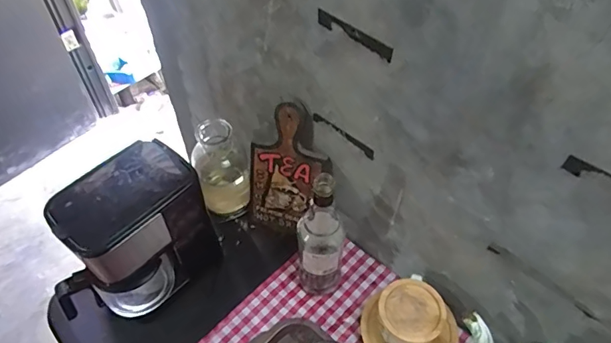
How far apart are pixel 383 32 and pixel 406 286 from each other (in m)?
0.393

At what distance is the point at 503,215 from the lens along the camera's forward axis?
567 mm

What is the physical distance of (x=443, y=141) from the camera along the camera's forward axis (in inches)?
22.49

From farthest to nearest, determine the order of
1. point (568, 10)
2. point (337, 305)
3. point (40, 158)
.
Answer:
point (40, 158)
point (337, 305)
point (568, 10)

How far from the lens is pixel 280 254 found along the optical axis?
872 millimetres

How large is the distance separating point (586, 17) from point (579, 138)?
0.395 feet

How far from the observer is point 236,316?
79.2cm

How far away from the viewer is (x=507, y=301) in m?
0.657

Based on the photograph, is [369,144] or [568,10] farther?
[369,144]

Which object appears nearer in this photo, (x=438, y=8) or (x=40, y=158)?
(x=438, y=8)

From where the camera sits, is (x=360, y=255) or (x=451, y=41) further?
(x=360, y=255)

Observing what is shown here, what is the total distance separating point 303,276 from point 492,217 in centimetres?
37.8

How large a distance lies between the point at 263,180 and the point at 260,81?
0.598 feet

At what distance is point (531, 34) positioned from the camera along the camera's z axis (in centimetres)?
41.4

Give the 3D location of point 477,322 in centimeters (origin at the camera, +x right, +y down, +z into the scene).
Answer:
(22.8, 20.0, 59.9)

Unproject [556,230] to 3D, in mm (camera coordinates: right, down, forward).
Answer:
(289, 68, 523)

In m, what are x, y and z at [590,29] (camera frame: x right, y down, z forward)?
(0.237, -0.118, 0.378)

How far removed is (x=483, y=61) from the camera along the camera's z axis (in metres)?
0.467

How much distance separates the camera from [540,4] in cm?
39.5

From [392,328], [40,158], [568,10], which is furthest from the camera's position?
[40,158]

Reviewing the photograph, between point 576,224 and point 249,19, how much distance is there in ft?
1.757

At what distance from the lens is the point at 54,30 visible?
1.916 m

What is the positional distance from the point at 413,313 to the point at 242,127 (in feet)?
1.640
